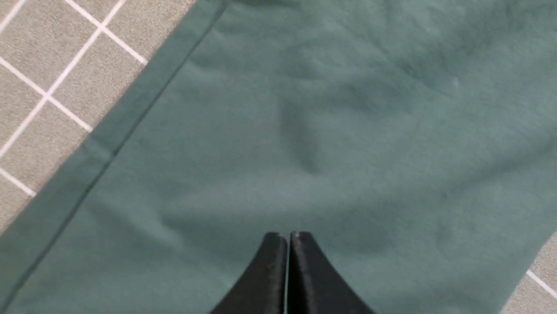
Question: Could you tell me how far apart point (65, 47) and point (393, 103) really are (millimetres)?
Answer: ~176 mm

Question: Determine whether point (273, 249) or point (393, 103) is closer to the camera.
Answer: point (273, 249)

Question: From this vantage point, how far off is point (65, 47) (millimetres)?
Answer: ~208 mm

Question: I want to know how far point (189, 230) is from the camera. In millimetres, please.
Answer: ~212 mm

